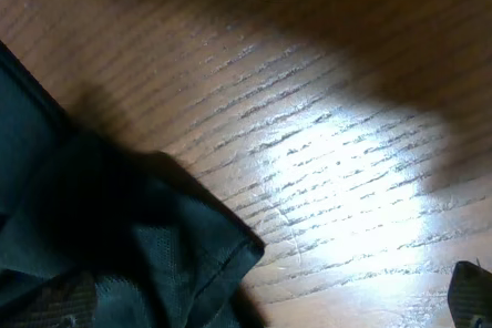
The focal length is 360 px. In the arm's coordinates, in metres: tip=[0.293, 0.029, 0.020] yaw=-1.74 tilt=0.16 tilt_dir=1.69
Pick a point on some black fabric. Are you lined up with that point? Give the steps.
Black fabric: pixel (40, 203)
Spot straight below the gripper: (284, 216)
Gap right in the image ≈ -0.079 m
Gap up in the image ≈ 0.009 m
Image right, in the arm's axes = (cos(yaw), sin(yaw)) = (cos(-1.74), sin(-1.74)) = (-0.168, -0.986)
Image up, in the arm's axes = (-sin(yaw), cos(yaw)) = (0.986, -0.168)
Move = gap right * image right + gap up * image up = -0.079 * (-0.168, -0.986) + 0.009 * (0.986, -0.168) = (0.022, 0.076) m
Target = tip + move = (0.293, 0.029) + (0.022, 0.076) = (0.315, 0.105) m
Length of the move = sqrt(0.022^2 + 0.076^2) = 0.079 m
Lined up (within 0.02 m)? 0.079 >= 0.02, so no
